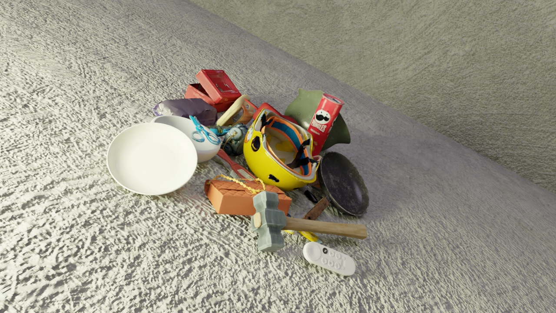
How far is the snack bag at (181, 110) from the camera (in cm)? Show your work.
Opposite edges: (154, 106), (217, 118)
True size across the line of sight: about 18.8 cm
Apparent size = sqrt((217 - 154)^2 + (118 - 106)^2) = 64 px
Focal length: about 400 px
Depth = focal length * true size / apparent size = 400 * 18.8 / 64 = 117.5 cm
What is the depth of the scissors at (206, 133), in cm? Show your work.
Opposite edges: (189, 116), (219, 143)
True size across the line of sight: about 10.4 cm
Apparent size = sqrt((219 - 189)^2 + (143 - 116)^2) = 40 px
Depth = focal length * true size / apparent size = 400 * 10.4 / 40 = 104.0 cm
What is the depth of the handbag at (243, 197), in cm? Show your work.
Opposite edges: (206, 196), (291, 199)
True size across the line of sight: about 19.3 cm
Apparent size = sqrt((291 - 206)^2 + (199 - 196)^2) = 85 px
Depth = focal length * true size / apparent size = 400 * 19.3 / 85 = 90.8 cm
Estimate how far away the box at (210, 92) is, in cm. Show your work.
Opposite edges: (195, 75), (241, 95)
True size across the line of sight: about 17.2 cm
Apparent size = sqrt((241 - 195)^2 + (95 - 75)^2) = 50 px
Depth = focal length * true size / apparent size = 400 * 17.2 / 50 = 137.6 cm
